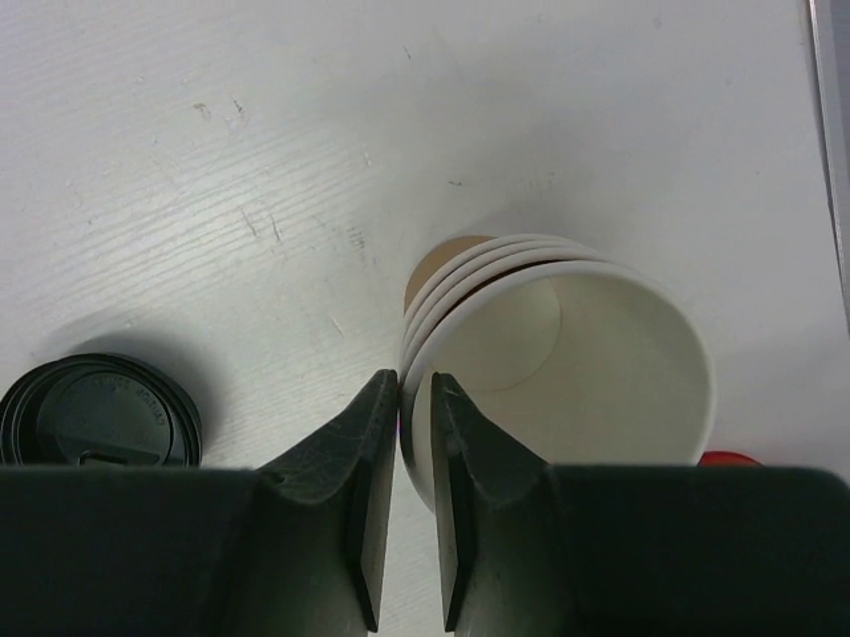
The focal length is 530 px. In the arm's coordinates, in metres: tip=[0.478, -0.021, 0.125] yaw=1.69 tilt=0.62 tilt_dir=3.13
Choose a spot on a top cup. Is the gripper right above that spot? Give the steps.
Top cup: at (415, 378)
Spot straight below the gripper: (412, 382)
Gap right in the picture ≈ 0.001 m
Gap up in the picture ≈ 0.005 m
Picture right, in the arm's axes = (cos(yaw), sin(yaw)) = (cos(1.69), sin(1.69)) = (-0.119, 0.993)
Picture up, in the arm's axes = (-sin(yaw), cos(yaw)) = (-0.993, -0.119)
Move = gap right · picture right + gap up · picture up = 0.001 · (-0.119, 0.993) + 0.005 · (-0.993, -0.119) = (-0.005, 0.000) m
Goal = tip + move = (0.478, -0.021) + (-0.005, 0.000) = (0.473, -0.021) m
Length of the move = √((-0.005)² + 0.000²) = 0.005 m
Lined up (within 0.02 m)? 0.005 < 0.02, so yes
